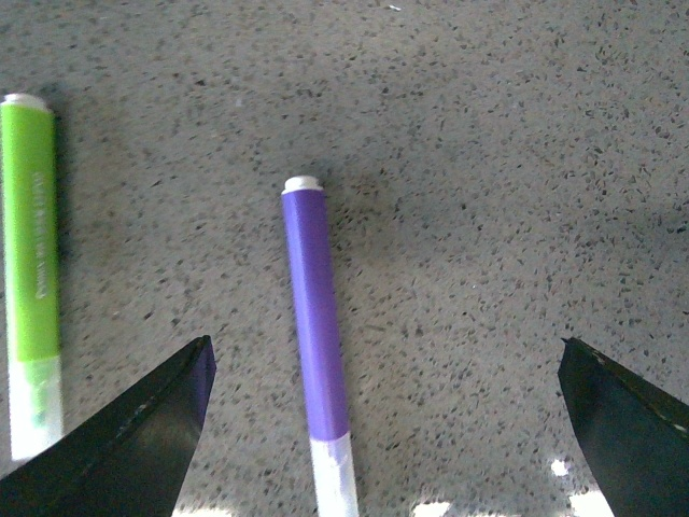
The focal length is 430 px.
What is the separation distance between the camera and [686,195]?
0.168m

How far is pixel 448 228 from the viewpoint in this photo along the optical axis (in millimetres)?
167

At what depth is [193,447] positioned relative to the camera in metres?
0.090

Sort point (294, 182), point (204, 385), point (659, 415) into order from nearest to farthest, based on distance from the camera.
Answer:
1. point (659, 415)
2. point (204, 385)
3. point (294, 182)

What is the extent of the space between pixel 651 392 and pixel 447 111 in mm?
122

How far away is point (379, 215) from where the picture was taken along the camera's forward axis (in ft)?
0.548

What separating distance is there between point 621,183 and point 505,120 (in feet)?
0.171

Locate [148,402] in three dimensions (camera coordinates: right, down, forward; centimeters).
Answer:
(-3.4, 2.4, 7.4)

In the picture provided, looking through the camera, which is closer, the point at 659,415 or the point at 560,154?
the point at 659,415

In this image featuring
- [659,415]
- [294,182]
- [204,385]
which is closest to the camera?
[659,415]

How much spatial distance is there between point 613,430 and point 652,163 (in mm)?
131

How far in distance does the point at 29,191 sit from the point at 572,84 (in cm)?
20.9

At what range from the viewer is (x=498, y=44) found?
168 millimetres

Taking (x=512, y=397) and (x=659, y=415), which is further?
(x=512, y=397)

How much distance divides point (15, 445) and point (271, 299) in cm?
10.7

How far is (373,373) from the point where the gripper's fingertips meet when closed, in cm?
6.8

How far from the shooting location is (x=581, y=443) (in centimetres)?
9.2

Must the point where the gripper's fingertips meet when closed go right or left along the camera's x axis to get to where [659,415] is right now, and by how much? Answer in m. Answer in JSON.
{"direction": "right", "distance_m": 0.045}

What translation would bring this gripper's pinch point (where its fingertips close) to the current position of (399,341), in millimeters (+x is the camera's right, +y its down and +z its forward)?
(13, 8, 65)

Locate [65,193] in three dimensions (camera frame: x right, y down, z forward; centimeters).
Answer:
(-10.9, -2.8, 16.6)

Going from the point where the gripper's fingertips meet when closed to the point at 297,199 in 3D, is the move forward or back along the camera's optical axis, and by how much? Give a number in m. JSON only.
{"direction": "forward", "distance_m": 0.052}

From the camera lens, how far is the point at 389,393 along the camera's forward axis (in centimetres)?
16.6

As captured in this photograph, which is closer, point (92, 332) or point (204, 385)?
point (204, 385)

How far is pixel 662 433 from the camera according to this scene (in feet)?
0.236

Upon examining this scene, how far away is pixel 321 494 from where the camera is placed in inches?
6.28

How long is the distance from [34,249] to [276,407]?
0.349 ft

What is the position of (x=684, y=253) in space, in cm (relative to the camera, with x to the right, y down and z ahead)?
(13.4, -0.4, 16.7)
